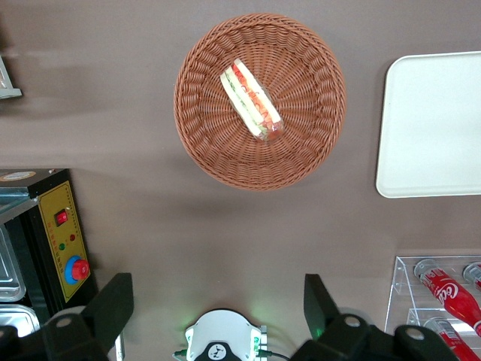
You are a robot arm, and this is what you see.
* **planar TCP move to the sandwich located at (252,100):** Right 29 millimetres / up 132 millimetres
* **lateral move to align with the basket located at (301,147):** Right 126 millimetres
* **Vertical direction from the tool axis to the basket located at (301,147) in wrist view:** Up
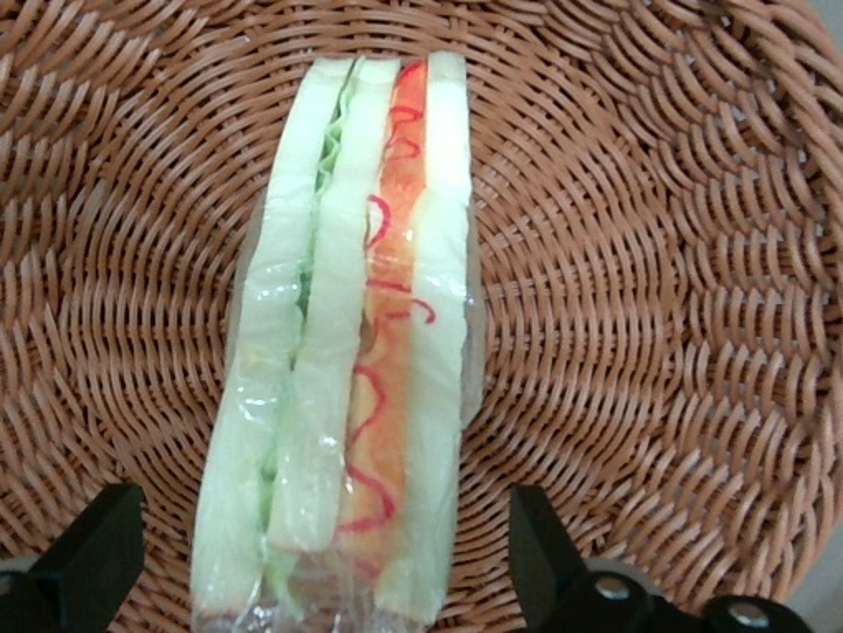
* **planar TCP move to the sandwich located at (349,366):** Right 6 millimetres / up 43 millimetres
